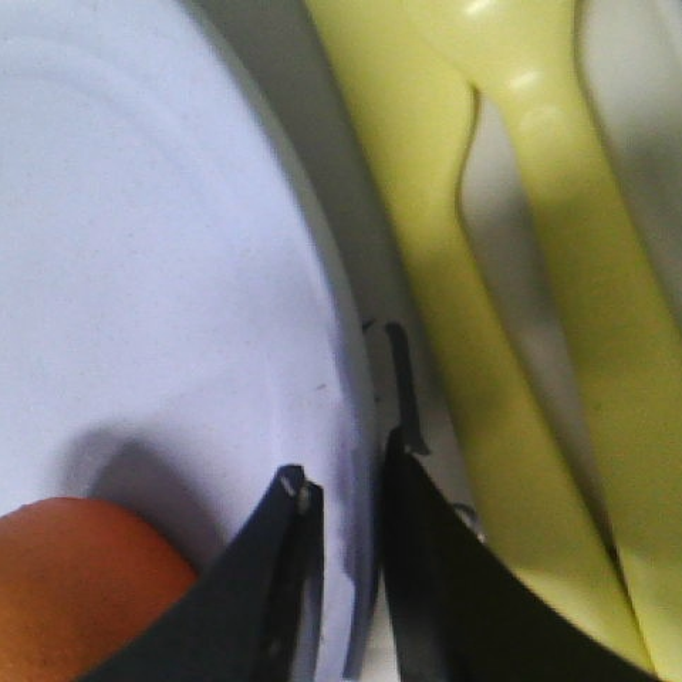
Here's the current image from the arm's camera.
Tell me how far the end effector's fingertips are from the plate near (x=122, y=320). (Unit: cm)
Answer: 7.5 cm
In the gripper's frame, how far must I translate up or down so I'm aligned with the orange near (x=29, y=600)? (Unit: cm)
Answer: down 2.3 cm
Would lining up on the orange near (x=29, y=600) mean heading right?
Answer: no
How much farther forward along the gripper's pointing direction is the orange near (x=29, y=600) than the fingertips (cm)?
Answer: 0.6 cm
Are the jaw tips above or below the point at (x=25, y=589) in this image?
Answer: above
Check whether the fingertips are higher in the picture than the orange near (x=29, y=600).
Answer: yes
